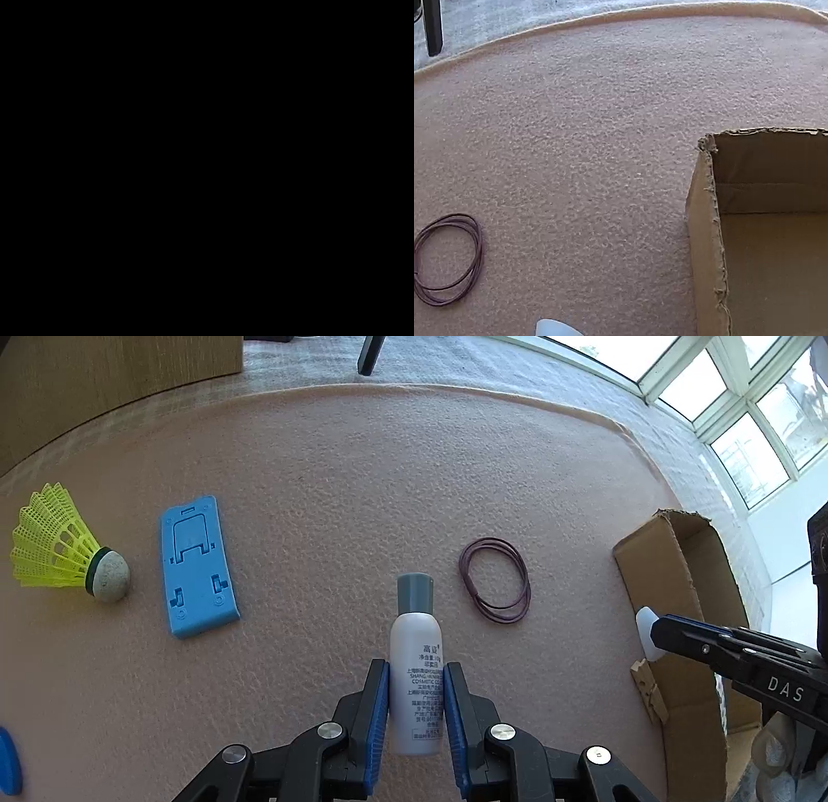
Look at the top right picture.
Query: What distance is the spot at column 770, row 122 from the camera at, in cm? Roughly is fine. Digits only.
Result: 22
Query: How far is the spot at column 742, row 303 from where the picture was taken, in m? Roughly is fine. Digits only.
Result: 0.15
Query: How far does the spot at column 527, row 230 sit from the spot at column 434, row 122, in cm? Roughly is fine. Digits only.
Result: 12
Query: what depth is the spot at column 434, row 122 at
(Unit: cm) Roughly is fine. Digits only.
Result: 23
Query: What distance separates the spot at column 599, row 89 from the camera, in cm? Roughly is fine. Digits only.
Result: 24
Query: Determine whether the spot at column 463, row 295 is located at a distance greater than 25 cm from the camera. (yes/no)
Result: No.
